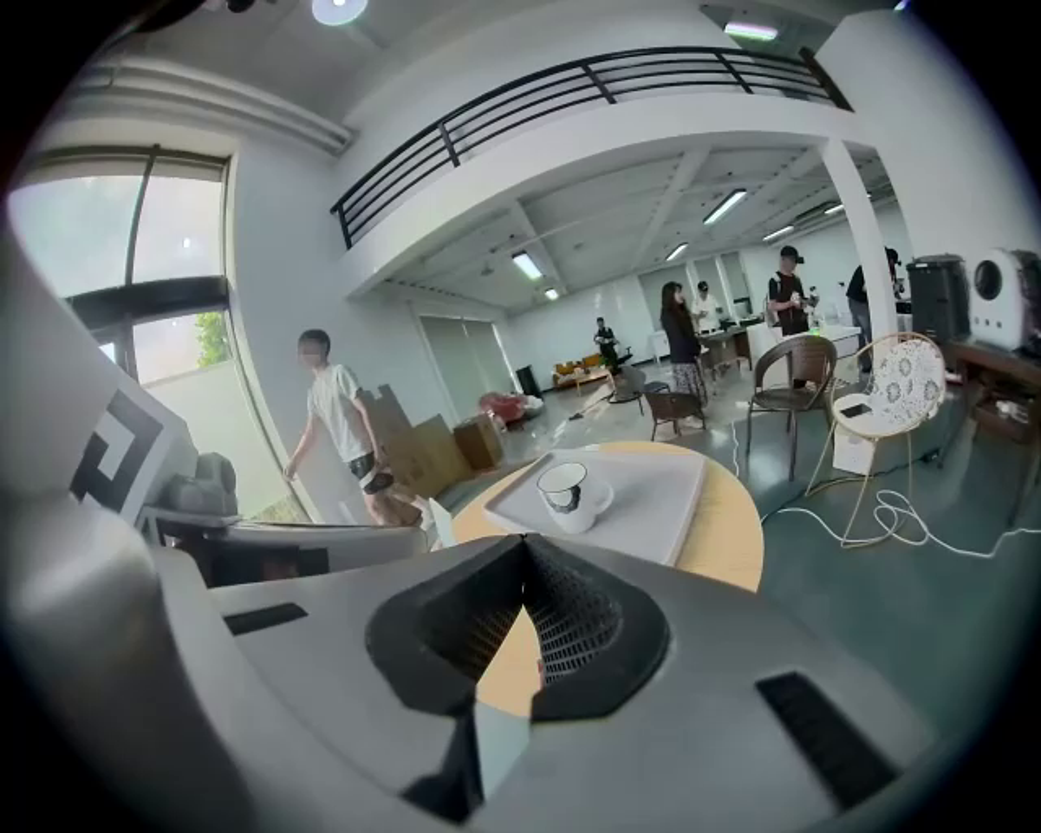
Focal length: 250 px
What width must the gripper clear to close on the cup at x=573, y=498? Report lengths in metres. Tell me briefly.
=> The width across the cup at x=573, y=498 works out to 0.104 m.
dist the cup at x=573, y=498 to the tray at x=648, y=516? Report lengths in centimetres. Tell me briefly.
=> From the cup at x=573, y=498 to the tray at x=648, y=516 it is 12.5 cm.
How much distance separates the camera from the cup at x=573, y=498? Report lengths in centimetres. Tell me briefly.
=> The estimated depth of the cup at x=573, y=498 from the camera is 32.4 cm.
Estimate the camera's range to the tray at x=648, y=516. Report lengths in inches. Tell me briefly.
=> Relative to the camera, the tray at x=648, y=516 sits at a depth of 13.0 in.
